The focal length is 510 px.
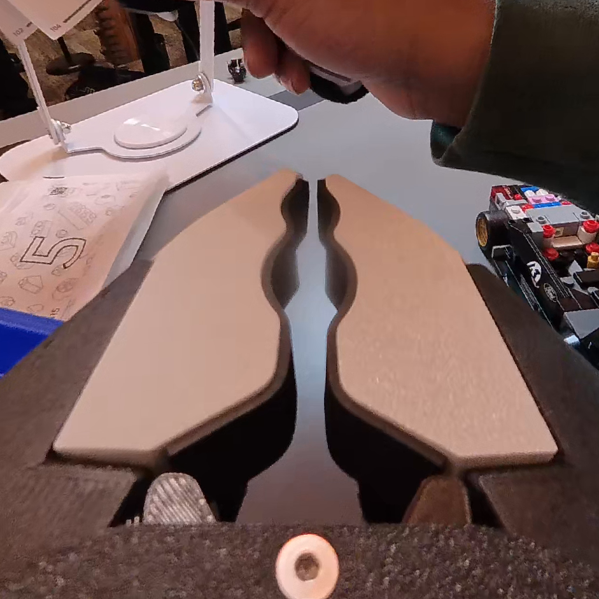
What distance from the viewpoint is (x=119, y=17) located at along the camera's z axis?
92.47 inches

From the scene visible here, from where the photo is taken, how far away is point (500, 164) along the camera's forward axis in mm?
169

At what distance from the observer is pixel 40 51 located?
275.7cm

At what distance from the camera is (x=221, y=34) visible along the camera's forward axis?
5.100 feet

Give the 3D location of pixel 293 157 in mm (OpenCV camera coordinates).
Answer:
(-4, -117, 397)

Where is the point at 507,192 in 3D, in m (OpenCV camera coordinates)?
(0.128, -0.068, 0.303)

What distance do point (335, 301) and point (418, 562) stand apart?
0.198ft

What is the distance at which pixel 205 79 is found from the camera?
1.494ft

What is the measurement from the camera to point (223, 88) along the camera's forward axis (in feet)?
1.628

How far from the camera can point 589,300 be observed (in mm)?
233

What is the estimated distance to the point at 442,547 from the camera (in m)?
0.055

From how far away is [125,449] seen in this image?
0.223ft

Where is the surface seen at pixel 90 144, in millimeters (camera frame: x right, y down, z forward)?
(-177, -136, 426)
